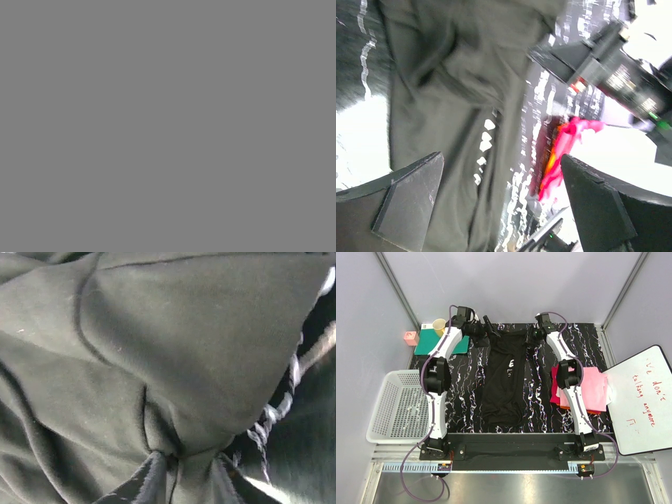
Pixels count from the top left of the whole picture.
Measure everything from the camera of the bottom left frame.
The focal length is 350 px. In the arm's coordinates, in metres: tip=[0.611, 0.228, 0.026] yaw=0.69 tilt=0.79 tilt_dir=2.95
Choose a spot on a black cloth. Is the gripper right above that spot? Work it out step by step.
Black cloth: pixel (152, 332)
Going straight down, the gripper lands at: (186, 459)
Error right in the image ≈ -0.013 m
Error up in the image ≈ 0.053 m
Image right, in the arm's axes = (cos(yaw), sin(yaw)) = (cos(0.69), sin(0.69)) = (0.771, 0.637)
Image up, in the arm's axes = (-sin(yaw), cos(yaw)) = (-0.637, 0.771)
Move = error right × image right + error up × image up = -0.013 × (0.771, 0.637) + 0.053 × (-0.637, 0.771) = (-0.044, 0.033) m
Goal = tip + move = (0.611, 0.228) + (-0.044, 0.033) = (0.567, 0.261) m
Length of the move = √((-0.044)² + 0.033²) = 0.055 m
Lined up (within 0.02 m)? 0.055 ≥ 0.02, so no
